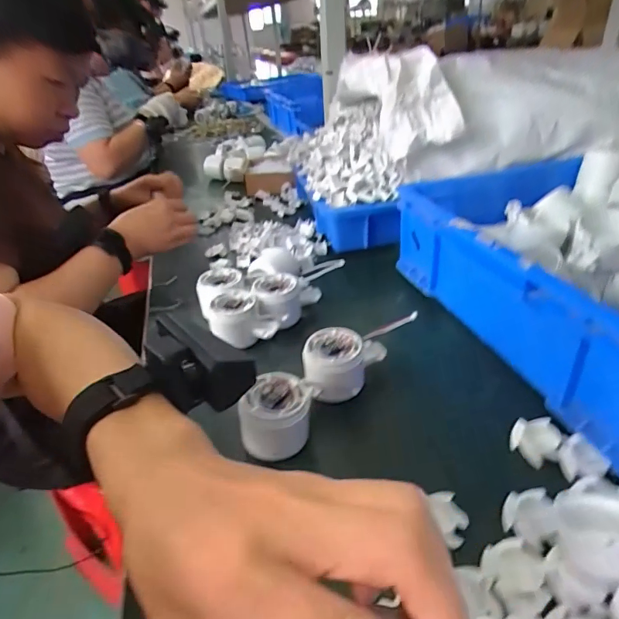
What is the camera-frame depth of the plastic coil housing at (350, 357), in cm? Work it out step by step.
Opposite edges: (306, 340), (414, 320)
Physical size across the line of sight: about 10.8 cm
Apparent size = sqrt((414 - 306)^2 + (340 - 320)^2) = 110 px
Focal length: about 440 px
Distance = focal length * physical size / apparent size = 440 * 10.8 / 110 = 43.2 cm
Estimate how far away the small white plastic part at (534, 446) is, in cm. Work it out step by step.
Opposite edges: (509, 437), (566, 437)
Physical size across the line of sight: about 4.9 cm
Apparent size = 566 - 509 = 57 px
Distance = focal length * physical size / apparent size = 440 * 4.9 / 57 = 37.8 cm
